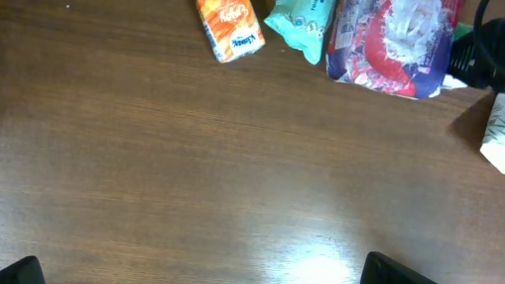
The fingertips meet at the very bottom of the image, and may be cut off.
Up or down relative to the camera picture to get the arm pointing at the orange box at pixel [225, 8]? Up.
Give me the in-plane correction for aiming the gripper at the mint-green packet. Right 100 mm and up 57 mm.
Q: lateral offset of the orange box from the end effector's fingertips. Right 22 mm.
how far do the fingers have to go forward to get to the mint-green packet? 298 mm.
